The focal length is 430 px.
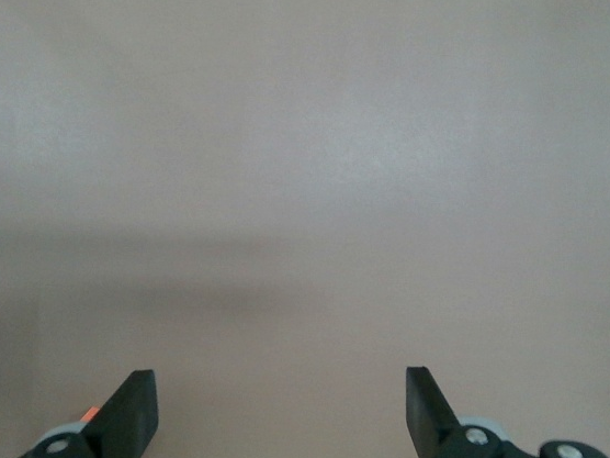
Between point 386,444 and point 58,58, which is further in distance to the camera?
point 386,444

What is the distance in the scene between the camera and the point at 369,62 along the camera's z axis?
60.0cm

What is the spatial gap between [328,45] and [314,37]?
0.075 feet

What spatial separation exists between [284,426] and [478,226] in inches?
16.79

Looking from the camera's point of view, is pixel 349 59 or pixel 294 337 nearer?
pixel 349 59

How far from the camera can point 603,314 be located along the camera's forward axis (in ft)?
2.095

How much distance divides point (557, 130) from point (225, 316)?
56.4 centimetres

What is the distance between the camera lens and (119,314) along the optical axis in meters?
0.648

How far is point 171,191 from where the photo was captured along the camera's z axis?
0.626 metres

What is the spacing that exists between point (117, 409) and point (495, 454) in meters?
0.102

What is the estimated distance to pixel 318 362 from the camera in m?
0.653

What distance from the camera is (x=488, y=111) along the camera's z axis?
606mm

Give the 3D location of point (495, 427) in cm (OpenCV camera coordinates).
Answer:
(29.8, 31.1, 66.3)

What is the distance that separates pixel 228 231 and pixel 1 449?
498mm

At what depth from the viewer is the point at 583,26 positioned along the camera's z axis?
1.928ft

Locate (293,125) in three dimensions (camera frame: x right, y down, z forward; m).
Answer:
(-0.017, -0.150, 0.613)

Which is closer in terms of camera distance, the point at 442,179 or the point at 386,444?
the point at 442,179

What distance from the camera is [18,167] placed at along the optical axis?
62.3 cm

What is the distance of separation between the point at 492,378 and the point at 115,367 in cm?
58.0

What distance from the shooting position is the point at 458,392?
65.6 centimetres

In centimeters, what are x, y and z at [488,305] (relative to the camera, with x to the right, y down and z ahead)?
(27.9, 11.6, 64.0)
